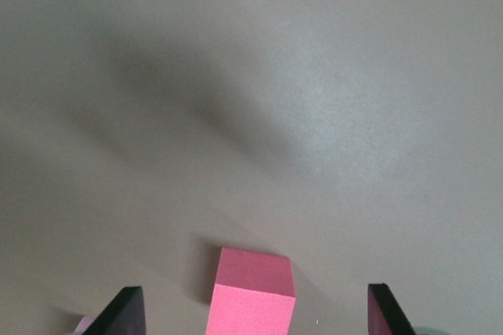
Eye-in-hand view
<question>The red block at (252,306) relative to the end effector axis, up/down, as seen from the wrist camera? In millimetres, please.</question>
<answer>Just 66 millimetres down.</answer>
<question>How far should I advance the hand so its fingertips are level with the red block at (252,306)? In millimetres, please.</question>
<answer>Around 106 millimetres forward.</answer>
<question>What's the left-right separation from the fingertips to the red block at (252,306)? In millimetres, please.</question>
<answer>Looks like 10 millimetres to the left.</answer>
